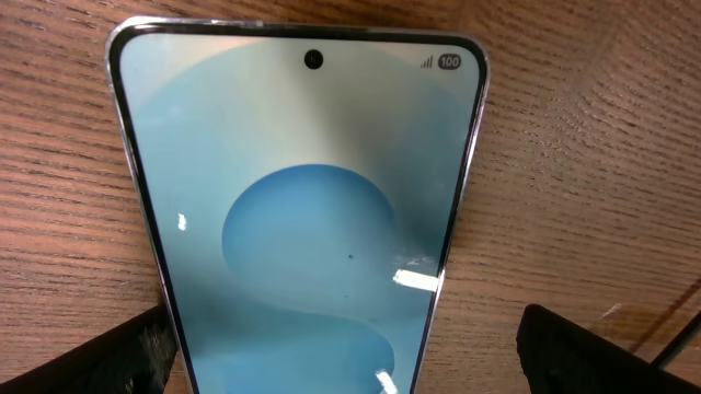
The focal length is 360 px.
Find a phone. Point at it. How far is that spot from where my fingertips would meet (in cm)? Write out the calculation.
Where the fingertips would meet: pixel (347, 323), depth ≈ 9.5 cm
Phone: pixel (300, 126), depth ≈ 7.3 cm
Forward = object depth - fingertip depth = 7.3 - 9.5 = -2.2 cm
Right of the fingertips ≈ -0.9 cm
Down from the fingertips ≈ -4.8 cm
Total distance = √(forward² + right² + down²) = √((-2.2)² + (-0.9)² + (-4.8)²) = 5.4 cm
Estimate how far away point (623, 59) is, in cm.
8.7
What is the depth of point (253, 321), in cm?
9.5
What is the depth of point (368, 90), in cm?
7.1
